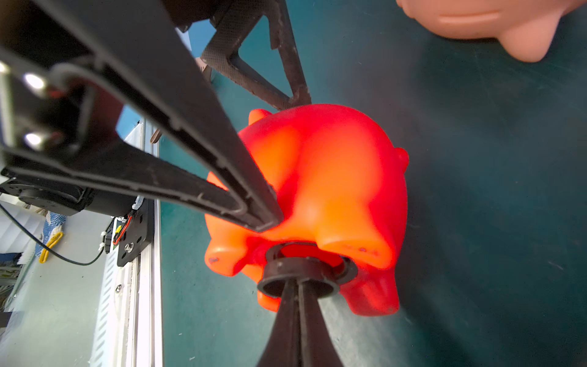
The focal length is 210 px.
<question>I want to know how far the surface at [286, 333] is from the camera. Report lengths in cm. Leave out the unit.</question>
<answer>6.6</answer>
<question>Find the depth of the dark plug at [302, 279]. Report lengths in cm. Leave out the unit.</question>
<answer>8.9</answer>
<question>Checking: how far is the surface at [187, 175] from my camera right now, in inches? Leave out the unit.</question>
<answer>2.8</answer>
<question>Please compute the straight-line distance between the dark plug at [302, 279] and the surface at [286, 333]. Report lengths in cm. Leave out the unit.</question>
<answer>2.4</answer>
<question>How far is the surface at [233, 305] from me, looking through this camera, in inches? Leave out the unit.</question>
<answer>7.4</answer>
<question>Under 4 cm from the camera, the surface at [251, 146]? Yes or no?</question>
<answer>no</answer>
